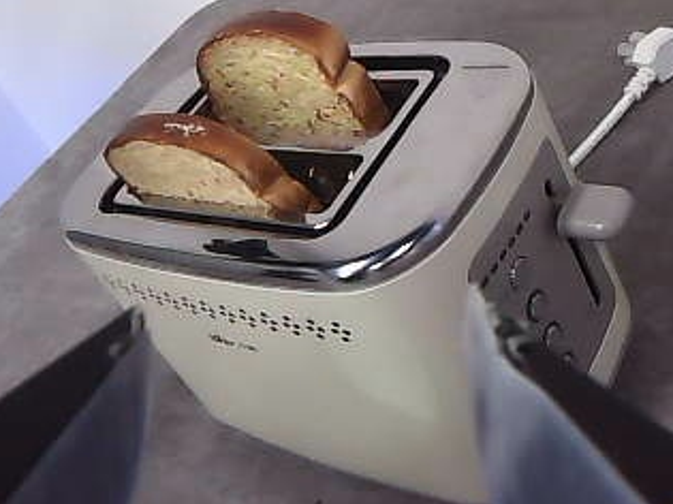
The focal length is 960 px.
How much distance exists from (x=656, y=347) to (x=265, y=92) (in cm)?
24.3

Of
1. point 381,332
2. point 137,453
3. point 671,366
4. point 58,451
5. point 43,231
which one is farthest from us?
point 43,231

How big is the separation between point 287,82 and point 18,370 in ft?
1.360

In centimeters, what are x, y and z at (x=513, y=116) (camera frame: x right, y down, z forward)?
(7.4, -5.7, 40.0)

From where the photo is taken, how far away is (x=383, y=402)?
0.432 m

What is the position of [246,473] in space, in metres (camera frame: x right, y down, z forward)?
(-0.053, 0.129, 0.583)

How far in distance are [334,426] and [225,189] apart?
133mm

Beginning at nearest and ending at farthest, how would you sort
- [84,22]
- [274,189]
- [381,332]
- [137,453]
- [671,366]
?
[137,453] < [381,332] < [274,189] < [671,366] < [84,22]

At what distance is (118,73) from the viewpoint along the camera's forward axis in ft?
4.445

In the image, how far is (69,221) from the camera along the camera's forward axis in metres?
0.500

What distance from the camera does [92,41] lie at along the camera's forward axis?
1.328 m

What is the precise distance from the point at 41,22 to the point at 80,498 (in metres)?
1.382

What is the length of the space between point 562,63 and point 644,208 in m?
0.186

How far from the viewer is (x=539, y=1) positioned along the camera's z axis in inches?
32.00

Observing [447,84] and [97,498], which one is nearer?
[97,498]

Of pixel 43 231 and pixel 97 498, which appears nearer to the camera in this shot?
pixel 97 498

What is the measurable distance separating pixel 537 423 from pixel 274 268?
29.3 cm

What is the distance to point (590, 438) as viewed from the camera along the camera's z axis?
9.6 cm

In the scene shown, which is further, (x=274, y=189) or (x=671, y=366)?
(x=671, y=366)

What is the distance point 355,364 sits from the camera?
415 millimetres

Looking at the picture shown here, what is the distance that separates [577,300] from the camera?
45.2 cm

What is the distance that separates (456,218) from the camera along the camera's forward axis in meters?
0.376

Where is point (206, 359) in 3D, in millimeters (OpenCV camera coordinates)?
(-67, 55, 504)
